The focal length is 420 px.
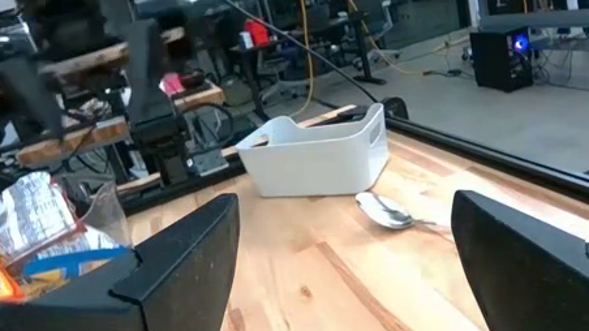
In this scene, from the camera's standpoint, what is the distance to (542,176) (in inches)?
17.65

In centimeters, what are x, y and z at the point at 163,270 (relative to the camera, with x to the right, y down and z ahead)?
(-2.0, 1.6, 6.9)

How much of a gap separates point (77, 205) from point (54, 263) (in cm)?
8.5

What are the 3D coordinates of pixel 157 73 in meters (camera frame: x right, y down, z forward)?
(-0.119, -0.080, 0.370)

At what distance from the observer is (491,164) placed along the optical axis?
1.711 feet

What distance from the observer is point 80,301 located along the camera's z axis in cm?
6.0

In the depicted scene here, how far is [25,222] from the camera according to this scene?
49.7 cm

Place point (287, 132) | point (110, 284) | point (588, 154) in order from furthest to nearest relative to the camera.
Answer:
point (588, 154) → point (287, 132) → point (110, 284)

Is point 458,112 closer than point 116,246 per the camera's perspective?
No

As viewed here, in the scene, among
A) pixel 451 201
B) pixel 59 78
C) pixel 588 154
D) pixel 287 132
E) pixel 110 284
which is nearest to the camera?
pixel 110 284

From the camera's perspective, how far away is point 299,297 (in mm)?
394

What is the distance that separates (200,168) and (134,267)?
2.271ft

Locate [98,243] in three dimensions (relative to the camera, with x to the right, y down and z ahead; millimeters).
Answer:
(-236, 93, 529)

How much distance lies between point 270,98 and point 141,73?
4474 millimetres

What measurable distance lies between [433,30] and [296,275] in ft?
17.05

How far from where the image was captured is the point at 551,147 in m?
2.29

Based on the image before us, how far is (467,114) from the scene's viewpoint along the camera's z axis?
10.173 feet

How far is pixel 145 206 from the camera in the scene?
0.70 metres

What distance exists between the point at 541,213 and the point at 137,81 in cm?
38.9

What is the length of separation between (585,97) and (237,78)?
9.931 feet

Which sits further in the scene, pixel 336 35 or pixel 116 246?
pixel 336 35

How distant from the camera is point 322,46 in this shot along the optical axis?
468.3 cm

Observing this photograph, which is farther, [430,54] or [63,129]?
[430,54]
